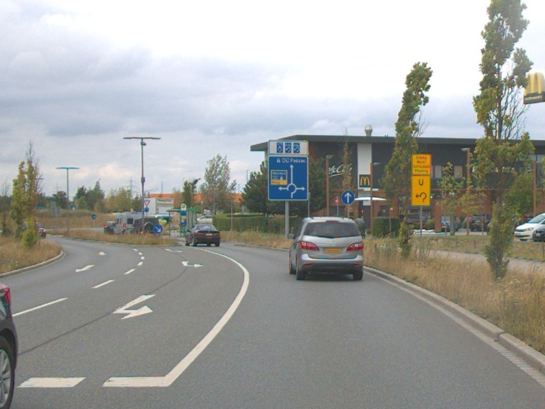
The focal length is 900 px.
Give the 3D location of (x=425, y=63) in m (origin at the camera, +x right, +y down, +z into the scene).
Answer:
(4.99, -4.39, 29.23)

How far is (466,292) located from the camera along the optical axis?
15957mm

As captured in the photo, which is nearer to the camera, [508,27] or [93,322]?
[93,322]

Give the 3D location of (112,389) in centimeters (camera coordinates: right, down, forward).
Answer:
(-142, 157, 827)

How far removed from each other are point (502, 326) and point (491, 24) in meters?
8.52

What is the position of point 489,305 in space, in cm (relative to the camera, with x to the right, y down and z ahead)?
(338, 149, 1380)

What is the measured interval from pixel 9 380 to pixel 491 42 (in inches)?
551

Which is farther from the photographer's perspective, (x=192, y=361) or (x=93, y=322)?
(x=93, y=322)

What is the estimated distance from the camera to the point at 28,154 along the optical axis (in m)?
47.5

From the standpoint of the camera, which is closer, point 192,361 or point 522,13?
point 192,361

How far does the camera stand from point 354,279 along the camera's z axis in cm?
2338

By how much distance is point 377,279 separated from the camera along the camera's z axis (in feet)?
77.1

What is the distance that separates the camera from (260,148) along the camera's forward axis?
5585 cm

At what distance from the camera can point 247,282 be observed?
2223 centimetres

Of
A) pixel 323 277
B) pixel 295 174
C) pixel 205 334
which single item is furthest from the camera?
pixel 295 174

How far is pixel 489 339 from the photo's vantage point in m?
11.4

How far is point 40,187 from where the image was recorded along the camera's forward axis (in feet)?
156

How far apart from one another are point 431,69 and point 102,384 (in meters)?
22.6

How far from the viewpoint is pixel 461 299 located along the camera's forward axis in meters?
15.8

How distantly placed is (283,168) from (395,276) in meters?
33.0

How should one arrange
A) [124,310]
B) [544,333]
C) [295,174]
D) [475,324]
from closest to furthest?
[544,333], [475,324], [124,310], [295,174]

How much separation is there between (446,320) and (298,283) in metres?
8.92

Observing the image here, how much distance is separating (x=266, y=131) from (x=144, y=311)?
4106cm
